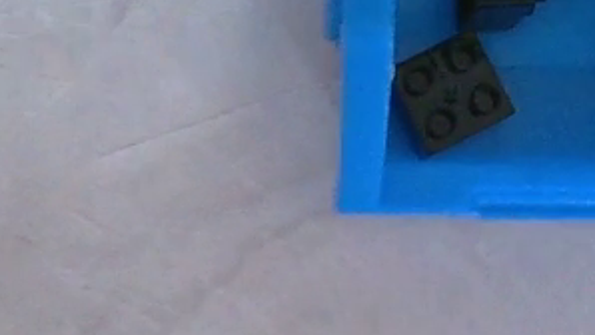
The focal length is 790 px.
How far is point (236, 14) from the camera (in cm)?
27.8
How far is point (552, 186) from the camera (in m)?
0.223
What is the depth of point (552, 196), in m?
0.226
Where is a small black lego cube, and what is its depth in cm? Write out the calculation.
Position in the image: (450, 90)
Edge pixels: (404, 115), (494, 70)
Apparent size = √((494 − 404)² + (115 − 70)²) = 101 px
Real size ≈ 3.3 cm
Depth = focal length × real size / apparent size = 790 × 3.3 / 101 = 25.8 cm
